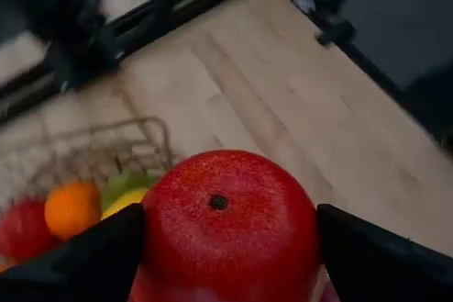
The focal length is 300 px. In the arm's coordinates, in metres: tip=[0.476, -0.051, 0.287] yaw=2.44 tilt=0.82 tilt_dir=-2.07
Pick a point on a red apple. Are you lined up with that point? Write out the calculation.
Red apple: pixel (228, 274)
Going straight down, the gripper lands at: (234, 219)
Offset right in the image ~ -0.002 m
Offset up in the image ~ -0.020 m
Image right, in the arm's axes = (cos(yaw), sin(yaw)) = (cos(2.44), sin(2.44)) = (-0.764, 0.645)
Image up, in the arm's axes = (-sin(yaw), cos(yaw)) = (-0.645, -0.764)
Move = offset right * image right + offset up * image up = -0.002 * (-0.764, 0.645) + (-0.020) * (-0.645, -0.764) = (0.014, 0.014) m
Goal = tip + move = (0.476, -0.051) + (0.014, 0.014) = (0.490, -0.037) m
Length of the move = sqrt(0.014**2 + 0.014**2) = 0.01980 m
Lined up (within 0.02 m)? 0.01980 < 0.02, so yes
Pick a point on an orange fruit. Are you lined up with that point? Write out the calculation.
Orange fruit: pixel (71, 206)
Going straight down, the gripper lands at: (234, 219)
Offset right in the image ~ -0.212 m
Offset up in the image ~ 0.079 m
Image right, in the arm's axes = (cos(yaw), sin(yaw)) = (cos(2.44), sin(2.44)) = (-0.764, 0.645)
Image up, in the arm's axes = (-sin(yaw), cos(yaw)) = (-0.645, -0.764)
Move = offset right * image right + offset up * image up = -0.212 * (-0.764, 0.645) + 0.079 * (-0.645, -0.764) = (0.111, -0.197) m
Goal = tip + move = (0.476, -0.051) + (0.111, -0.197) = (0.587, -0.248) m
Length of the move = sqrt(0.111**2 + (-0.197)**2) = 0.226 m
Lined up (within 0.02 m)? 0.226 >= 0.02, so no
